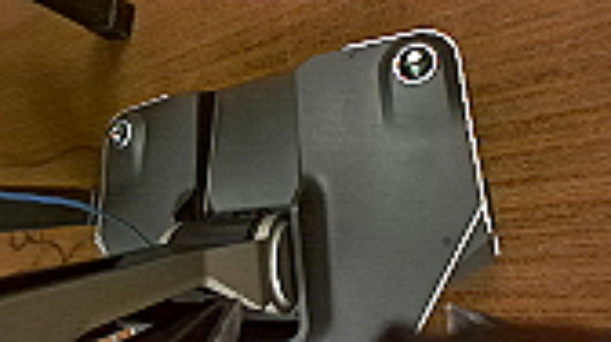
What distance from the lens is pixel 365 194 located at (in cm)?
43.8

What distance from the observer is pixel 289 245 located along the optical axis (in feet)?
1.394

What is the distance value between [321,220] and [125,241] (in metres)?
0.385

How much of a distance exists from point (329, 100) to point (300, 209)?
0.542ft

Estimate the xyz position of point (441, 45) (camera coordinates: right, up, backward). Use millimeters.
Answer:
(182, 166, -435)

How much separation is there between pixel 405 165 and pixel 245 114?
304 millimetres

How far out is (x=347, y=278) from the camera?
438 millimetres

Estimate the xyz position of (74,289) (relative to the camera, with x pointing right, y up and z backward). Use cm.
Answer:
(-14.1, -7.3, -20.1)

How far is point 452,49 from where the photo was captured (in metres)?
0.431

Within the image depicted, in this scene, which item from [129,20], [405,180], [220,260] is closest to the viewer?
[220,260]

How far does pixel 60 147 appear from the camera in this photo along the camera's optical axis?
1013 millimetres

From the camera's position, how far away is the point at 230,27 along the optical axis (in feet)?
2.451

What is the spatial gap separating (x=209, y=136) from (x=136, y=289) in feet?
1.285

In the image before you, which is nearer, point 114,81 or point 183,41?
point 183,41

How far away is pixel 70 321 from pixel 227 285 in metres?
0.156

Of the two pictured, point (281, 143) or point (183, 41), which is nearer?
point (281, 143)

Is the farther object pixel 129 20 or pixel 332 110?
pixel 129 20

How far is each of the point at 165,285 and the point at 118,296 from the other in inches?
1.57

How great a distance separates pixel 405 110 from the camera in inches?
17.28

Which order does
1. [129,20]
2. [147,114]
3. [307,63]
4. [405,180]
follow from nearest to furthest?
1. [405,180]
2. [307,63]
3. [147,114]
4. [129,20]

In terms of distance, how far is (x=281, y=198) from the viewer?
1.676 ft

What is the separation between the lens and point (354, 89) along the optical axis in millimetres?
471

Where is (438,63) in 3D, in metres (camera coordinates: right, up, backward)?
(0.175, 0.141, -0.431)
